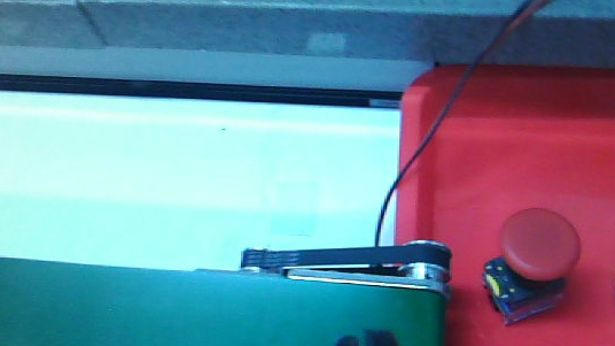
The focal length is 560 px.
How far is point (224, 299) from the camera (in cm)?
27.6
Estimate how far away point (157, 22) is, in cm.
35.5
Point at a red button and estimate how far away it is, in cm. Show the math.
Location: (539, 243)
Edge pixels: (501, 244), (580, 244)
Size in the image = 580 - 501 = 79 px
True size: about 3.6 cm
Depth = focal length * true size / size in the image = 560 * 3.6 / 79 = 25.5 cm
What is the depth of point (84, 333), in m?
0.27
